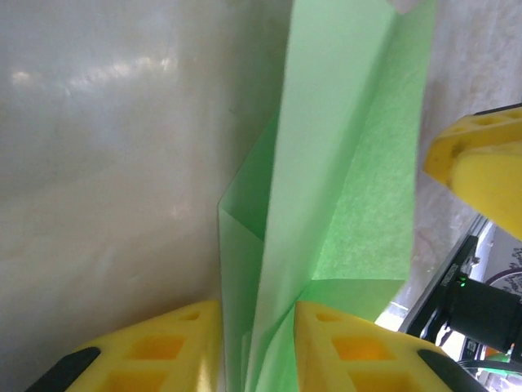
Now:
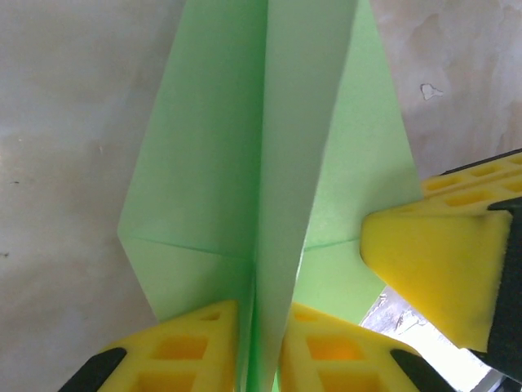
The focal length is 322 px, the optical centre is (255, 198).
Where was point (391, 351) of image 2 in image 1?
on the gripper
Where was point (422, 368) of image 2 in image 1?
on the gripper
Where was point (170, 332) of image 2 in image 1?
on the gripper
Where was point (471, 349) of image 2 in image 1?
moved
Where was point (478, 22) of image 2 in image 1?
out of view
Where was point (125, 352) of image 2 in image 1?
on the gripper
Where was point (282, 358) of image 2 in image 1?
on the gripper
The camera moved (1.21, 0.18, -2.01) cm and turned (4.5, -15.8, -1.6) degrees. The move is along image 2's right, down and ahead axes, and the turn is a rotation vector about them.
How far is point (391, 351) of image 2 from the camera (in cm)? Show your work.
In image 1: it moves with the camera, so can't triangulate
Depth by eye: about 6.3 cm
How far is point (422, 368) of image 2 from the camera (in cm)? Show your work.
In image 1: it moves with the camera, so can't triangulate
Depth by eye: about 5.8 cm
